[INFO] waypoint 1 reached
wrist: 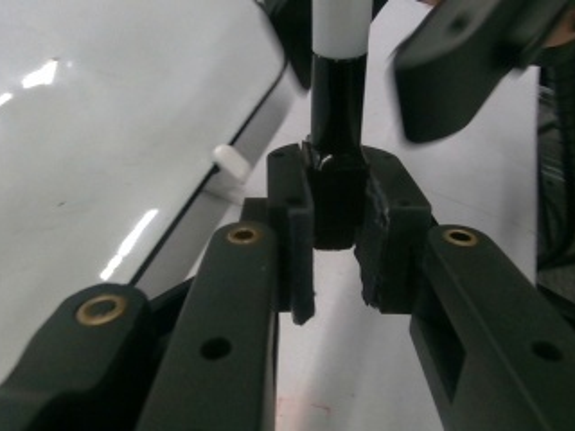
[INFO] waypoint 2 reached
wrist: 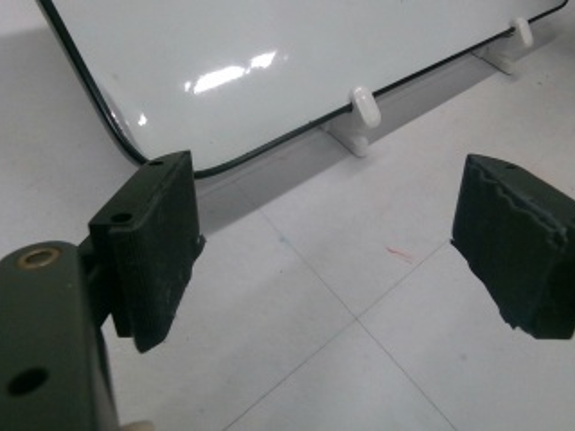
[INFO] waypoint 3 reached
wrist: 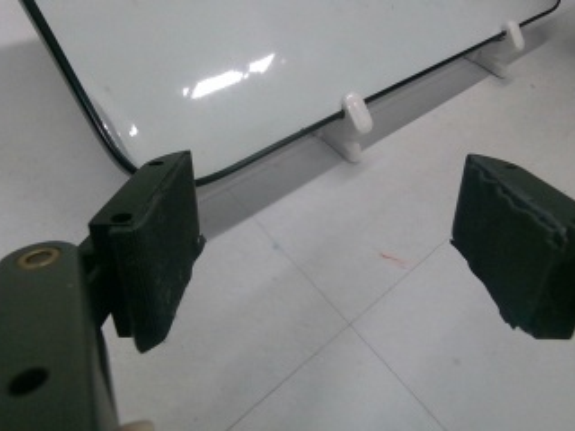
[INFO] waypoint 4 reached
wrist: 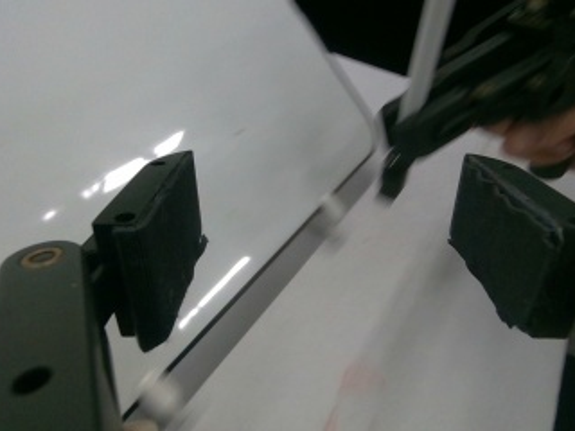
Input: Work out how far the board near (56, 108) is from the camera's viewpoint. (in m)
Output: 0.211 m
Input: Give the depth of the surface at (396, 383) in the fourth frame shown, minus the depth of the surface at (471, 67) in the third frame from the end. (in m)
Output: -0.065 m
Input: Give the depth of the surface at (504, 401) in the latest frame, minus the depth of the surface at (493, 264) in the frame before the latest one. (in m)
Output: 0.140 m
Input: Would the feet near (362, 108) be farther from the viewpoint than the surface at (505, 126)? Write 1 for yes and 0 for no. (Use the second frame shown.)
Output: 0
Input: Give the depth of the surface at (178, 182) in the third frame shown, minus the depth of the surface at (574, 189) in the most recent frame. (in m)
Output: -0.278 m
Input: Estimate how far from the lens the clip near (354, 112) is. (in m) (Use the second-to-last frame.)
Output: 0.203 m
